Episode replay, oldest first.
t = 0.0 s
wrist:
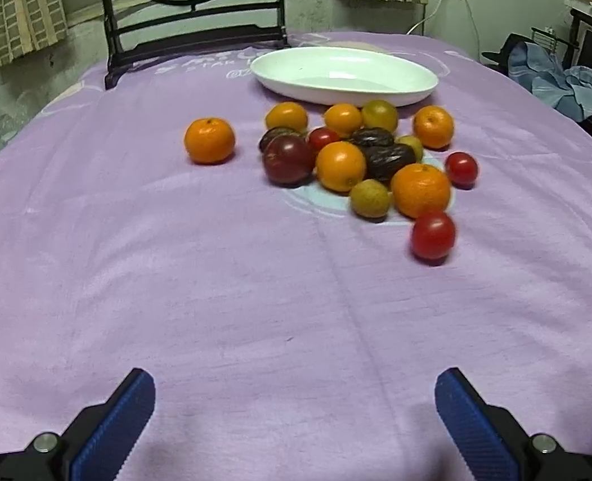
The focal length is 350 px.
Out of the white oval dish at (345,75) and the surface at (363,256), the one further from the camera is the white oval dish at (345,75).
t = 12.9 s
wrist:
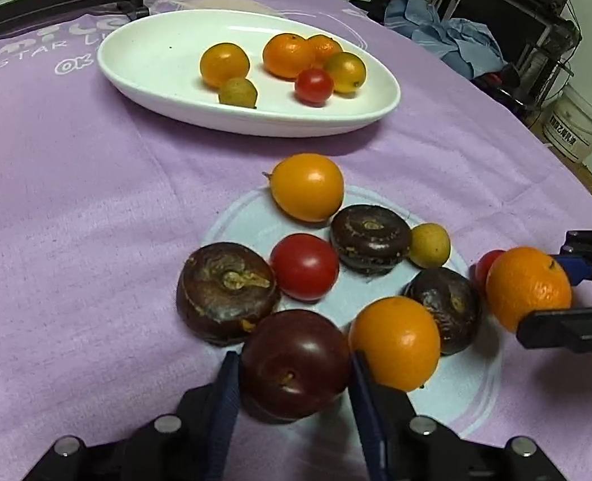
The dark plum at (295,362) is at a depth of ten centimetres.
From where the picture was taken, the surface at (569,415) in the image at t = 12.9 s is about fourteen centimetres away.
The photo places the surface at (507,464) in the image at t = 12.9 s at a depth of five centimetres.
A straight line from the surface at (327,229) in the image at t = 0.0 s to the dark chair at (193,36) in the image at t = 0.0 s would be fifty-nine centimetres long.
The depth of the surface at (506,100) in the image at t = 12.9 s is eighty-eight centimetres.
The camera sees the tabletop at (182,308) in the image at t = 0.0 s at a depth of eighteen centimetres.
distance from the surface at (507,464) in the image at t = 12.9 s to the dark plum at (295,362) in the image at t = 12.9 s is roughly seven centimetres
